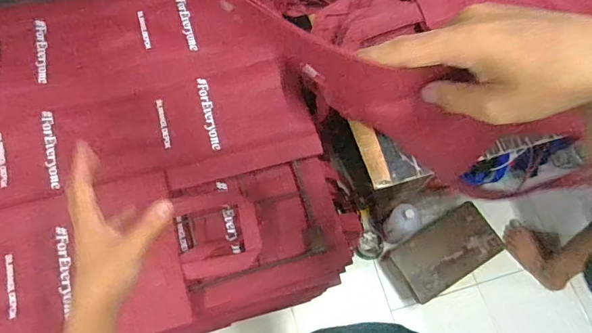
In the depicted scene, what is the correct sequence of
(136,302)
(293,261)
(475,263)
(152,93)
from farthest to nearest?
(475,263) > (152,93) > (293,261) > (136,302)

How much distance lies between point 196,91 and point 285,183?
0.24m

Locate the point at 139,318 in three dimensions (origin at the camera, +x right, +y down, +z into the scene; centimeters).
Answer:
(-22.7, 22.0, 65.0)

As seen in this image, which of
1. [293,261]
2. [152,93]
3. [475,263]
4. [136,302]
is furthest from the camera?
[475,263]

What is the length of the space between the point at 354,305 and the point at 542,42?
1315 mm

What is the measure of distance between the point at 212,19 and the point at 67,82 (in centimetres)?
29.2

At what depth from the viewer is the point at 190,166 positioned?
0.78 m

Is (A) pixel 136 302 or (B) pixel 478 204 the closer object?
(A) pixel 136 302

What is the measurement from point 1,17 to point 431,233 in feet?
4.08

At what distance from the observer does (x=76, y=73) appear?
0.83 metres

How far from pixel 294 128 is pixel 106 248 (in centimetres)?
44.0

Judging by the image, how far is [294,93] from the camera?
2.639 feet

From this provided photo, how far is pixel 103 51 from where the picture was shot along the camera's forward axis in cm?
84.7

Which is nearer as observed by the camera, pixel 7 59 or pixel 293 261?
pixel 293 261

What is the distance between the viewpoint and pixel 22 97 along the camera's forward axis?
2.661 feet

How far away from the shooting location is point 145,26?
0.87 meters

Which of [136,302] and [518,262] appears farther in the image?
[518,262]

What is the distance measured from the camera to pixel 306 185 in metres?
0.77

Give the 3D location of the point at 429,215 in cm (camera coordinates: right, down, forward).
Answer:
(42.7, 15.7, 143.1)

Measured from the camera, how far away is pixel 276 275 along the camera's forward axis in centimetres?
75.4

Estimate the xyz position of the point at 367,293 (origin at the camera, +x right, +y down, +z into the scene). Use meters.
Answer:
(0.234, 0.416, 1.470)

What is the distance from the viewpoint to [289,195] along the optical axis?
0.77 m

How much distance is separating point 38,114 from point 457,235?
120.0 cm
